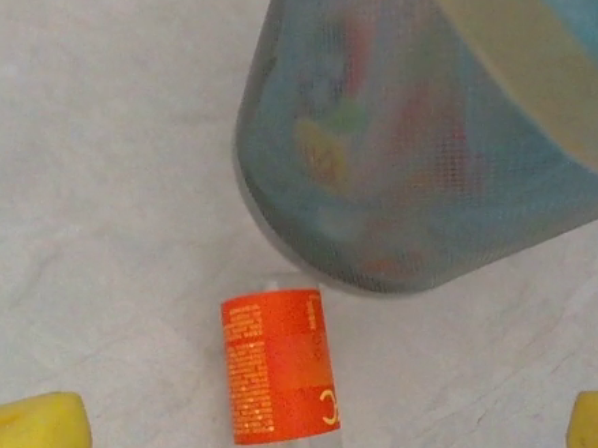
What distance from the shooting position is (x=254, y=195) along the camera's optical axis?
1.155ft

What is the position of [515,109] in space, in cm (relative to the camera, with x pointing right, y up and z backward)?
(6.8, 3.6, -16.5)

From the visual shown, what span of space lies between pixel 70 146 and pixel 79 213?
47mm

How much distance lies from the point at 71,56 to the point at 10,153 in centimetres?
8.4

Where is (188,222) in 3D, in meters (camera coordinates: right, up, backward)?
(-0.072, 0.001, -0.353)

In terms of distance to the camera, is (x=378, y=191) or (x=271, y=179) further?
(x=271, y=179)

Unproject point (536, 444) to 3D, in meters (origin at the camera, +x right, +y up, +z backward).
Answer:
(0.169, -0.157, -0.372)

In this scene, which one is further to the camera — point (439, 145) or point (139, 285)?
point (139, 285)

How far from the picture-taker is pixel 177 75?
394 millimetres

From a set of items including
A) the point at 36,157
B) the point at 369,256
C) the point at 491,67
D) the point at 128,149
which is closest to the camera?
the point at 491,67

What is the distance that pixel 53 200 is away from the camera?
33.1 cm

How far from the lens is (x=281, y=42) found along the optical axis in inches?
10.58

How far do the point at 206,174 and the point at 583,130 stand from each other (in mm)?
268

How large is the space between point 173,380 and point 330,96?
0.188 metres

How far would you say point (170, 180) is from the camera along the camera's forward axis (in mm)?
360

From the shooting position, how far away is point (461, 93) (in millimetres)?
180

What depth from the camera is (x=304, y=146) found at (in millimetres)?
271

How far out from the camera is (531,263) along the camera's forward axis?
43.4 cm

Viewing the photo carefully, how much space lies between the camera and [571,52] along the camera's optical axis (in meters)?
0.126

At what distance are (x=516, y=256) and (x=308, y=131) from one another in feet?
0.831

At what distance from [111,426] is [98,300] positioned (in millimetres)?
71

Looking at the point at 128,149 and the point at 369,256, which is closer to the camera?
the point at 369,256

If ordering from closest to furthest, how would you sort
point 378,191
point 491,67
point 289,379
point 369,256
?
point 491,67 < point 378,191 < point 289,379 < point 369,256
